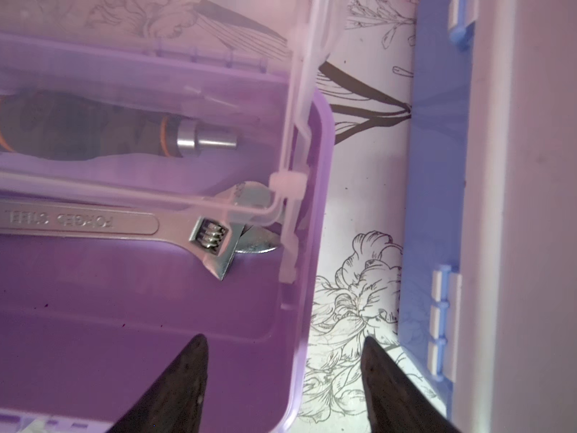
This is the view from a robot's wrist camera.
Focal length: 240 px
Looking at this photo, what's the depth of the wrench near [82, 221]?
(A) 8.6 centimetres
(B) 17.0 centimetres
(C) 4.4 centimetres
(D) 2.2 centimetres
B
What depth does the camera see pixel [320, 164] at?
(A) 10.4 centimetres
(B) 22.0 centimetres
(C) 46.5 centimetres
A
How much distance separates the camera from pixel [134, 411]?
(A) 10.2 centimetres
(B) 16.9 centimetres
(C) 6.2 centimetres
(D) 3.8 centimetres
C
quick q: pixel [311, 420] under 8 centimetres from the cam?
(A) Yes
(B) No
B
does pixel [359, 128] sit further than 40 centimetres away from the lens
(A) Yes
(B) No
B
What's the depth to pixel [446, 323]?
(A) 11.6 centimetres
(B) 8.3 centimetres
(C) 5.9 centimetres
A
